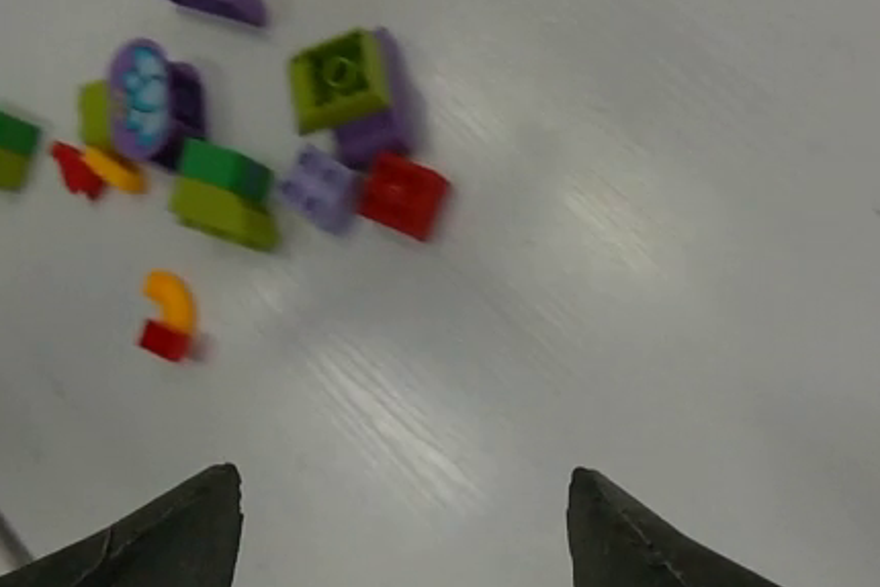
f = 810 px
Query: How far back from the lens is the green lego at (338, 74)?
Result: Close to 36.5cm.
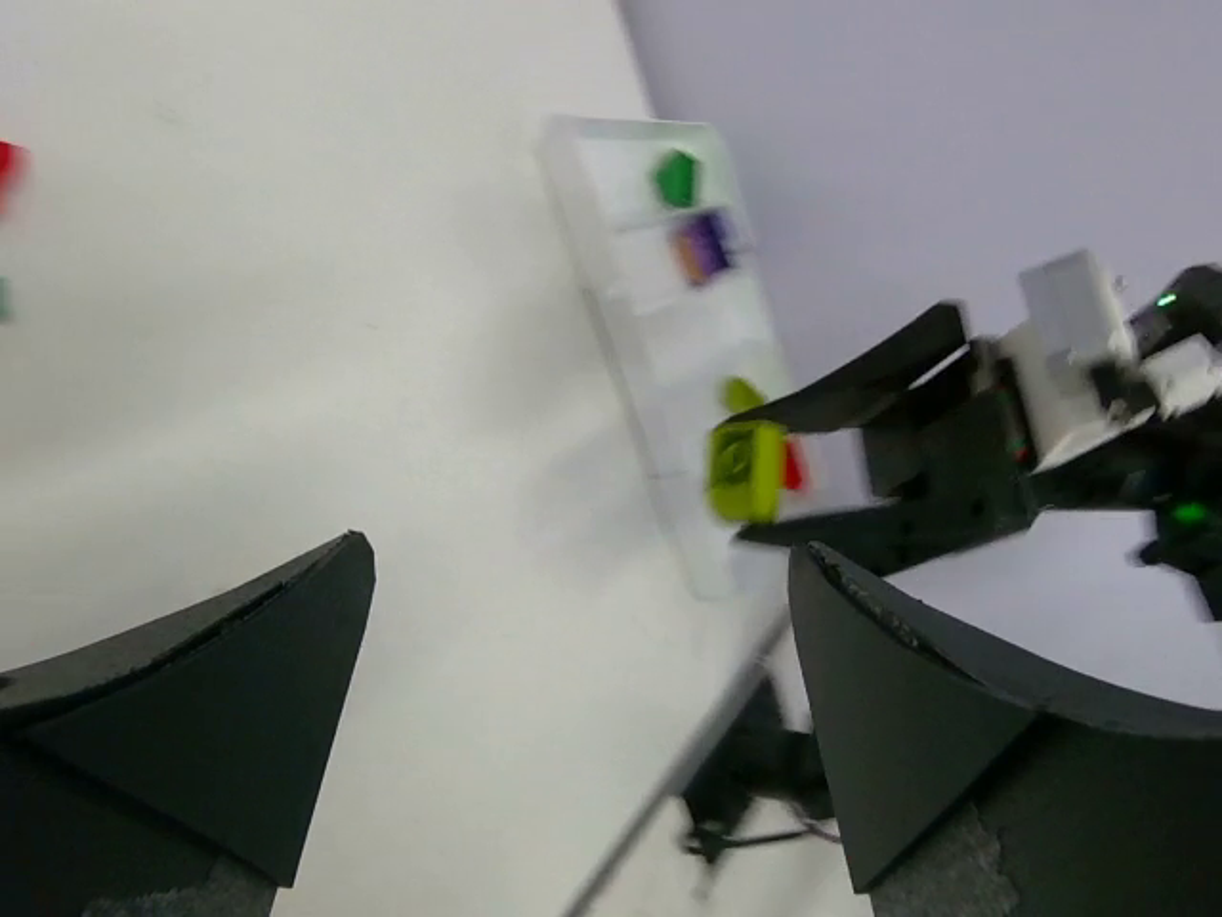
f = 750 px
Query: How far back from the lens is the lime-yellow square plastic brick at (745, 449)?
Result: Close to 37.3cm.
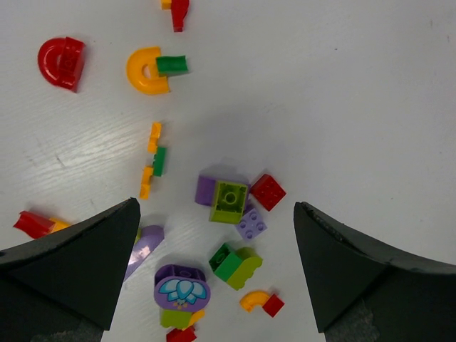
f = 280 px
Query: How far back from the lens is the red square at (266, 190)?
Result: Close to 33.0cm.
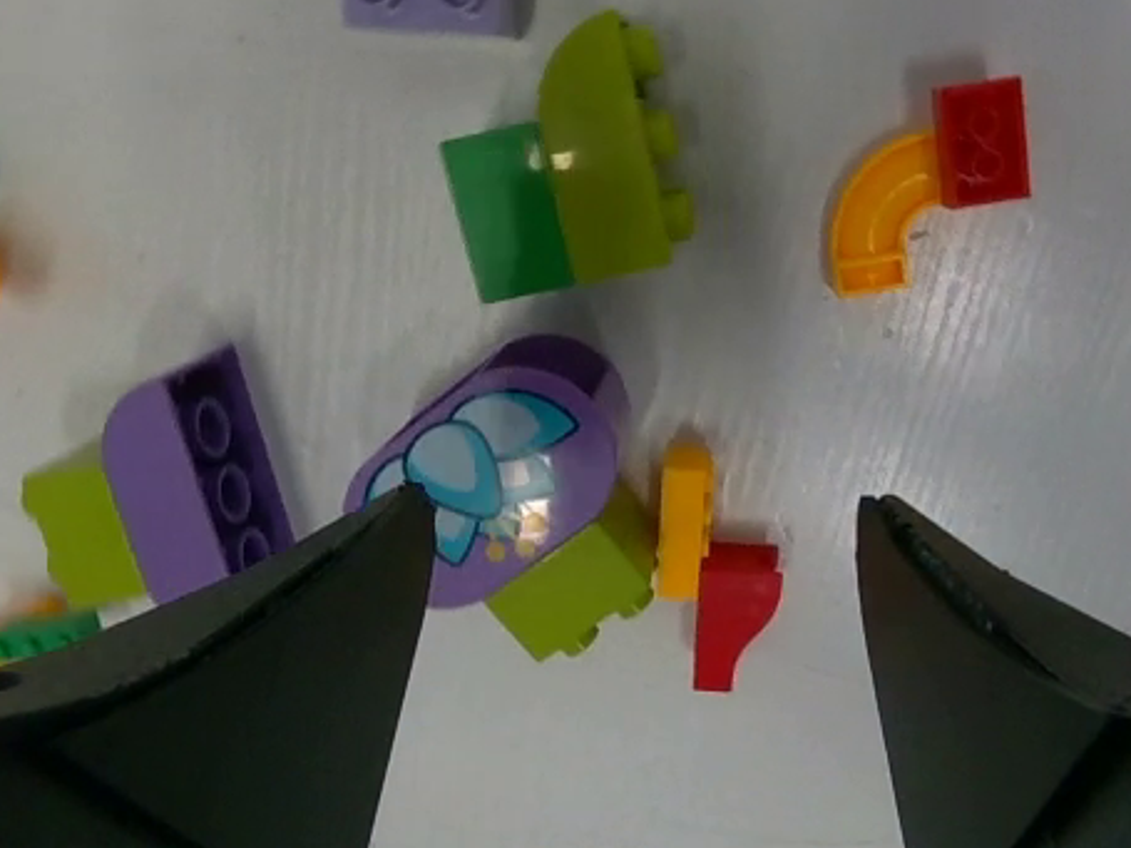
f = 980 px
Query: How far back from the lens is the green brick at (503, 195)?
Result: Close to 18.4cm.
